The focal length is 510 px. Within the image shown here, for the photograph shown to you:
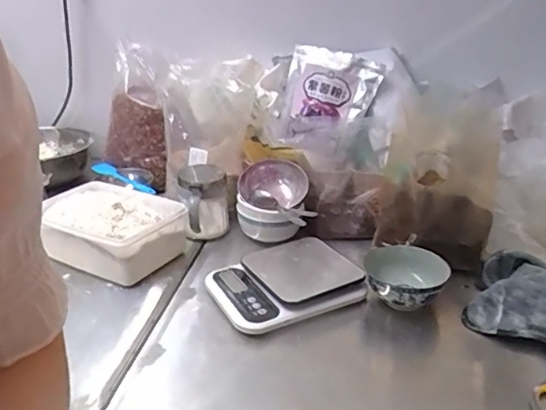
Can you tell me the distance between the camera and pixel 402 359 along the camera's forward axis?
0.624 meters

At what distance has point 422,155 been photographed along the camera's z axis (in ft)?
2.321

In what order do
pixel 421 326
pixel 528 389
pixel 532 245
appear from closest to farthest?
1. pixel 528 389
2. pixel 421 326
3. pixel 532 245

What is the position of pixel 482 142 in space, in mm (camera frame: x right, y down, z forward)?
(318, -95, 775)

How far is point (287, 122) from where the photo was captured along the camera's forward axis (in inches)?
35.03

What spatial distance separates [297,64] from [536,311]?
569mm

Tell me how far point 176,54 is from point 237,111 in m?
0.209

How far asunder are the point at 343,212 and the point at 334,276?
0.179 metres

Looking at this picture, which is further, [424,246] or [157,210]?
[157,210]

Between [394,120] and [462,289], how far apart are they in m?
0.279

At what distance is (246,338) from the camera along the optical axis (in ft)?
2.102

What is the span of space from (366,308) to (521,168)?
1.062 feet

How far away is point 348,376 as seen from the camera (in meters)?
0.590

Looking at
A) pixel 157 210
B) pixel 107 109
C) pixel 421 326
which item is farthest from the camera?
pixel 107 109

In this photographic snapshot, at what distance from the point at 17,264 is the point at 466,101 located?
62.7 cm

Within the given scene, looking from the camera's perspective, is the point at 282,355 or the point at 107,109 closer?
the point at 282,355

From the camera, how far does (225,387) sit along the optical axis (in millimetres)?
562

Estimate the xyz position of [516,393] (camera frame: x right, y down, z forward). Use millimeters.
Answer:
(264, 204, 553)

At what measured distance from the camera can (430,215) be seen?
2.464ft

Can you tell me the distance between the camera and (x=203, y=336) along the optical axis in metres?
0.643

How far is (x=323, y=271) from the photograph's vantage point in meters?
0.723

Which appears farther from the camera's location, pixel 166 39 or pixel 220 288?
pixel 166 39

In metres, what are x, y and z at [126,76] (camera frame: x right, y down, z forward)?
(-0.294, -0.259, 1.023)
